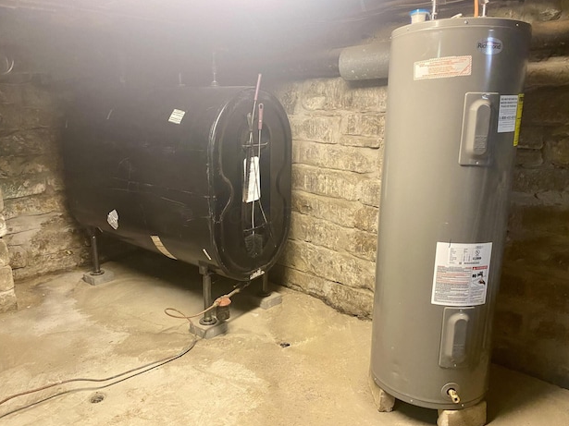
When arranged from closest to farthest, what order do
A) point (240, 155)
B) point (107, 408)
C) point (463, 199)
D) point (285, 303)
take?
1. point (463, 199)
2. point (107, 408)
3. point (240, 155)
4. point (285, 303)

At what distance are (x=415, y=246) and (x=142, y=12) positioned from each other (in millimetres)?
1820

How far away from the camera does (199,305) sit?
263cm

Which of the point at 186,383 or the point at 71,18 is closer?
the point at 186,383

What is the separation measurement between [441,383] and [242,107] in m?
1.42

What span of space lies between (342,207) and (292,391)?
0.98 metres

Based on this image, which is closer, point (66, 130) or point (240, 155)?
point (240, 155)

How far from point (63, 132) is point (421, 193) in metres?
2.24

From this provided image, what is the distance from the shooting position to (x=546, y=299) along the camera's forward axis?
6.15ft

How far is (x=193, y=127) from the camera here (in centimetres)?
213

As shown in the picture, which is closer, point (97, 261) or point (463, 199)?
point (463, 199)

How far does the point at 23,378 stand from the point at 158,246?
33.2 inches

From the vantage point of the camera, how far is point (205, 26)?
108 inches

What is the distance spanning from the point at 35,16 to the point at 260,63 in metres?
1.18

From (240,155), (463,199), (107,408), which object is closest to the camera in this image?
(463,199)

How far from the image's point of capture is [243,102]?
2.18 metres

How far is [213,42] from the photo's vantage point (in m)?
2.78

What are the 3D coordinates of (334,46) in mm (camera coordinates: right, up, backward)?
(254, 846, -2403)

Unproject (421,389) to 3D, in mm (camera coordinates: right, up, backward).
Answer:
(471, -608, -1619)

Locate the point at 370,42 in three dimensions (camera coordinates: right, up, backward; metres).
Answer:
(0.41, 0.82, -2.27)

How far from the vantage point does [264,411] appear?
1780 millimetres

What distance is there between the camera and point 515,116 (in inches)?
57.2

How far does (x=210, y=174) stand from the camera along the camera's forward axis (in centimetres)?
210
